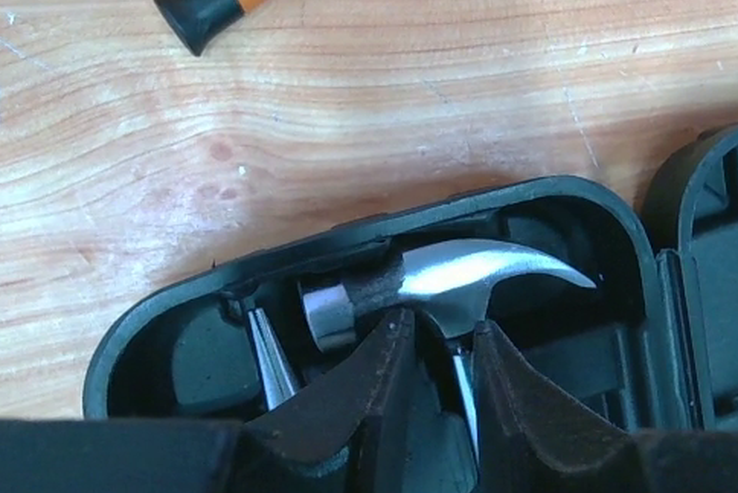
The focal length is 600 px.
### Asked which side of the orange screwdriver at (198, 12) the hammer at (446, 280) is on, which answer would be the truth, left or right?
Right

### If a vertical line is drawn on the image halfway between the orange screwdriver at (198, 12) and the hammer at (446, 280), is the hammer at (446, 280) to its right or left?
Right

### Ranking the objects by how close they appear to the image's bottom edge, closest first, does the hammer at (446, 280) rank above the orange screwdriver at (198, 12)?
Yes

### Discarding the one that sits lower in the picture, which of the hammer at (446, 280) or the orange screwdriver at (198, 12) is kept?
The orange screwdriver

